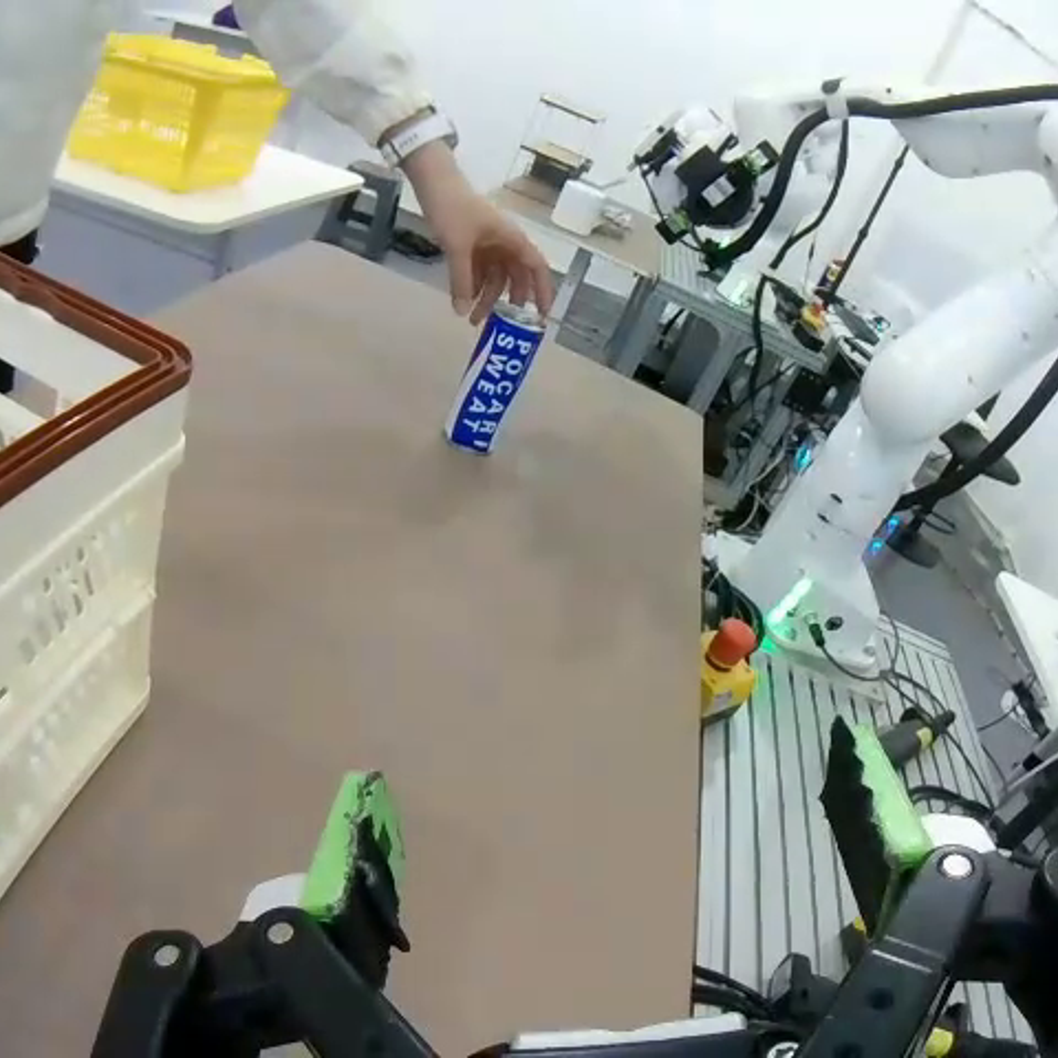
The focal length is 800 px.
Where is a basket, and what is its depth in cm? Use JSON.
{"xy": [179, 115], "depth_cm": 89.7}
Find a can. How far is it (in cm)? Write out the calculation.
Position in the image: (512, 336)
Edge pixels: (464, 447), (523, 309)
Size in the image = √((523 − 464)² + (447 − 309)²) = 150 px
Real size ≈ 13.9 cm
Depth = focal length × real size ÷ size in the image = 800 × 13.9 ÷ 150 = 74.1 cm
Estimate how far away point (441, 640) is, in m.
0.52
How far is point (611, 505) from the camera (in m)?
0.76
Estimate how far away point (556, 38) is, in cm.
345.4
